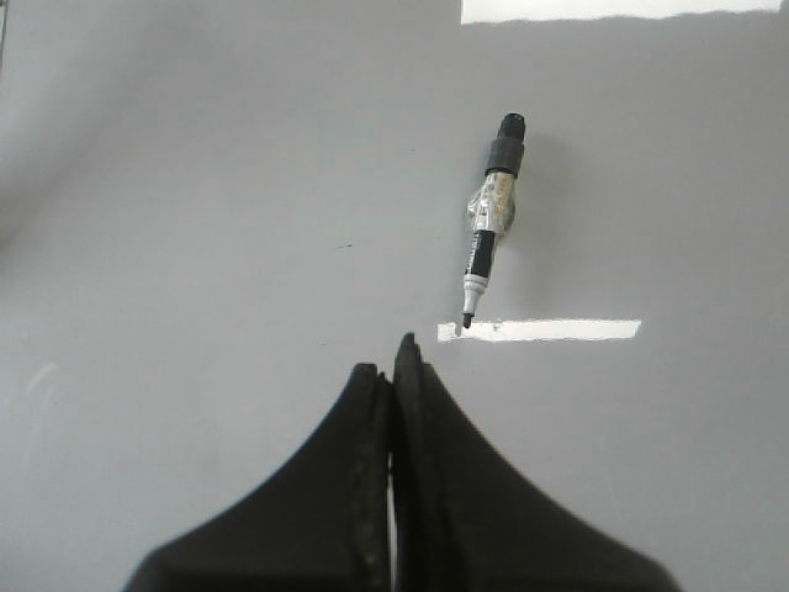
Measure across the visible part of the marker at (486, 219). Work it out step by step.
Physical size ≈ 2.5 cm
Endpoints: (470, 217), (510, 223)
Size in pixels = √((510 - 470)² + (223 - 217)²) = 40 px
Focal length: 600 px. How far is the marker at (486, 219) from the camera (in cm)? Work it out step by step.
Distance = focal length × physical size / size in pixels = 600 × 2.5 / 40 = 37.5 cm
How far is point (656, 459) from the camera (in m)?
0.355
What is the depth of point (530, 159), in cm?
39.2
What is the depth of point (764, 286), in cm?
37.3
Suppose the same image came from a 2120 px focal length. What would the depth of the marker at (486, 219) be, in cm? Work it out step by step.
Distance = focal length × physical size / size in pixels = 2120 × 2.5 / 40 = 132.5 cm
